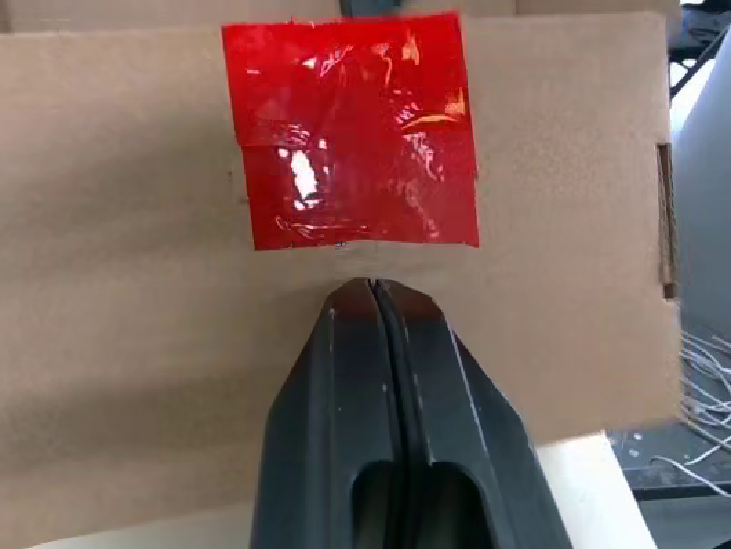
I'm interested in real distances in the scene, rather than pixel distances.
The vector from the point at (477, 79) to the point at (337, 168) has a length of 0.032 m.
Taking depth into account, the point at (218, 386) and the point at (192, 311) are 0.014 m apart.
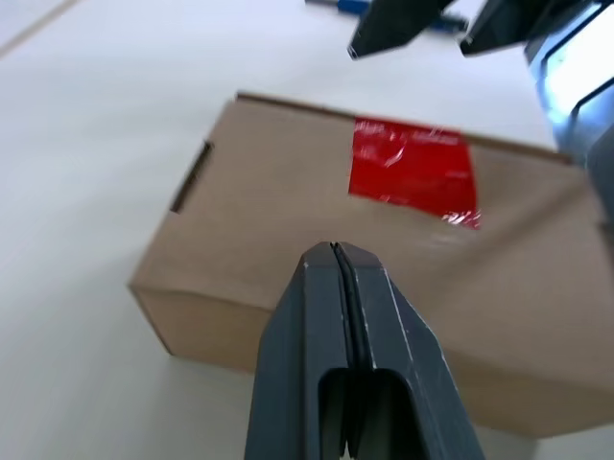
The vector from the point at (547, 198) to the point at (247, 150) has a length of 0.109 m.
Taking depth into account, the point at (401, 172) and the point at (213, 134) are 0.072 m apart.
